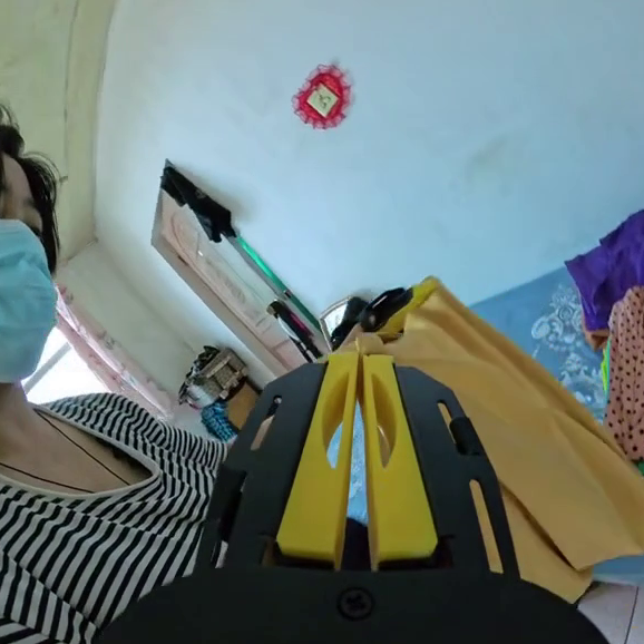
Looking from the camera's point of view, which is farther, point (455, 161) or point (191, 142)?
point (191, 142)

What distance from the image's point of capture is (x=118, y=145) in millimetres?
2170

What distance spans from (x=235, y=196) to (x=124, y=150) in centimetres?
136.6

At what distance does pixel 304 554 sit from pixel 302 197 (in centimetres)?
167.7

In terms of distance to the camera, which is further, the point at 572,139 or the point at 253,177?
the point at 253,177

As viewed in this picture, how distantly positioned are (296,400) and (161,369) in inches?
164.33

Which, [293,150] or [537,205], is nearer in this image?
[537,205]

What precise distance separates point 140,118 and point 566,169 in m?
2.532

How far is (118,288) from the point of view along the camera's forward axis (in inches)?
146.33

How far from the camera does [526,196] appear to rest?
95.7 cm

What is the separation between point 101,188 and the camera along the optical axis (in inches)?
109.85

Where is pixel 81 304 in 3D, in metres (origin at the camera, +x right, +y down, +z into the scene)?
(-3.086, -0.312, 3.414)

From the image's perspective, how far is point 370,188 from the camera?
1.335 meters

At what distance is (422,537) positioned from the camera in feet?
0.175

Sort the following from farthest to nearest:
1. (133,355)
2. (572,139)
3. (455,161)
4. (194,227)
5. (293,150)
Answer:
(133,355) > (194,227) > (293,150) > (455,161) > (572,139)

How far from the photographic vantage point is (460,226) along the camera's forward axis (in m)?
1.199

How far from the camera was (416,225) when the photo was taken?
4.346ft

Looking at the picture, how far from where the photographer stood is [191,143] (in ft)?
5.699

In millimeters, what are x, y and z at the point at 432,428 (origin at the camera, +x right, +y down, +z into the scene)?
(30, 29, 79)

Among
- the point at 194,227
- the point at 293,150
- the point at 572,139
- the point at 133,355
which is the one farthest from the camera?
the point at 133,355

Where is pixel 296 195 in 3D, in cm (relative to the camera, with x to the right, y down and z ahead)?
(-13.9, -66.3, 159.0)

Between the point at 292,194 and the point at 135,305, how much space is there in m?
3.188
